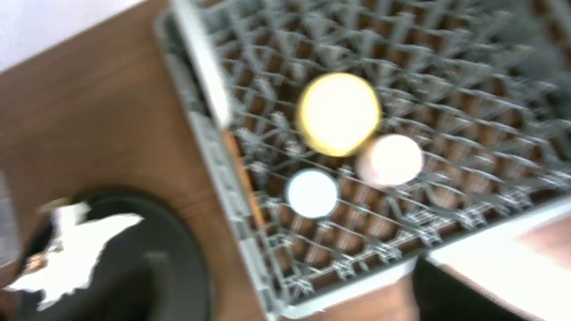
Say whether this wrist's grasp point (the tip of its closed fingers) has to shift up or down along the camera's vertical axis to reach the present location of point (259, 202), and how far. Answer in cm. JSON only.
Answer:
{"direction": "down", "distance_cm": 3.3}

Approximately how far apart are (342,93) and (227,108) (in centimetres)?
15.0

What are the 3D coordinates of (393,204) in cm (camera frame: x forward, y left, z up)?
(43.4, -16.5, -6.7)

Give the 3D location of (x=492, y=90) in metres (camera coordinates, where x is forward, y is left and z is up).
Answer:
(0.435, -0.318, 0.105)

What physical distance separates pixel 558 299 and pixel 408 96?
35.3 cm

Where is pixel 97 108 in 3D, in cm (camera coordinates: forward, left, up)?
(53.7, 34.6, 9.6)

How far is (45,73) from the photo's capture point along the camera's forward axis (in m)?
0.560

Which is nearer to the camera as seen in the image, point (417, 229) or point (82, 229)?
point (417, 229)

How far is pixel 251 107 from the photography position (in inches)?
19.11

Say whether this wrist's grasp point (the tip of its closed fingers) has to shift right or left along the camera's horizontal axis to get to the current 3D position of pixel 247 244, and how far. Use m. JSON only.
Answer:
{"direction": "left", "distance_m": 0.047}

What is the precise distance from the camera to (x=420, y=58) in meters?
0.448

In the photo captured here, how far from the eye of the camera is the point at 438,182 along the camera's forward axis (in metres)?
0.433

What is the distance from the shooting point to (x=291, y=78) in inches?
18.79

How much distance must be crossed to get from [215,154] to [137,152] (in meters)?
0.196

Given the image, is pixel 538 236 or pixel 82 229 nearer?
pixel 538 236

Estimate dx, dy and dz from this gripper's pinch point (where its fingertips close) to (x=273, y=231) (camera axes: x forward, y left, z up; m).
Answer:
(0.362, 0.015, -0.078)

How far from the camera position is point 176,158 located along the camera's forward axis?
0.505 meters

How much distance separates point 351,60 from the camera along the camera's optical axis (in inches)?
18.27

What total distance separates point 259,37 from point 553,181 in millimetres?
493

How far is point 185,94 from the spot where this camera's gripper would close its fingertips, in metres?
0.362

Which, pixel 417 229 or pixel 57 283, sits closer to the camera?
pixel 417 229

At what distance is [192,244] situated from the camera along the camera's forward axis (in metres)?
0.478

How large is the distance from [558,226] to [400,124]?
0.265 m

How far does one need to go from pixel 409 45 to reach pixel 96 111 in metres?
0.558

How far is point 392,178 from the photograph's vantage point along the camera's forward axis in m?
0.350
